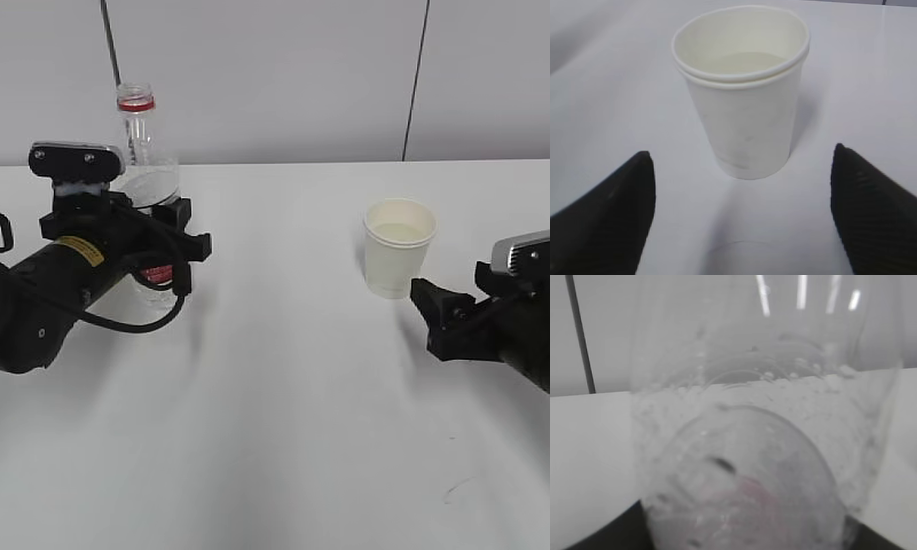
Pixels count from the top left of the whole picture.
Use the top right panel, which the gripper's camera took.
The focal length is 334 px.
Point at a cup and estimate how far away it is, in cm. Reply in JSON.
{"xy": [743, 108], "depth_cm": 16.4}
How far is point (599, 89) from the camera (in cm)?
30.4
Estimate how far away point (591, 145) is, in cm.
24.7
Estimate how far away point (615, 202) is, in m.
0.088
